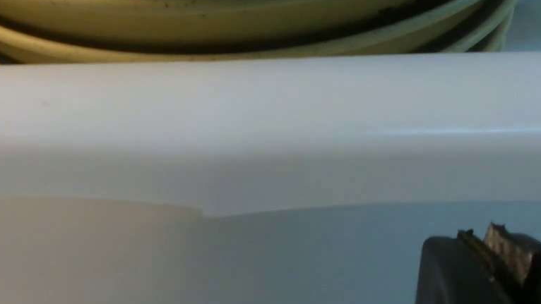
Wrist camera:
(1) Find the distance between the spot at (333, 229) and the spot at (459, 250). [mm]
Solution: around 49 mm
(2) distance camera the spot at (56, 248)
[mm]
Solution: around 164 mm
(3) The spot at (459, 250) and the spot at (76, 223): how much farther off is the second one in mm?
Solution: around 45 mm
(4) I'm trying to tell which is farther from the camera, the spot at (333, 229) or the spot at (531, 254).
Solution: the spot at (333, 229)
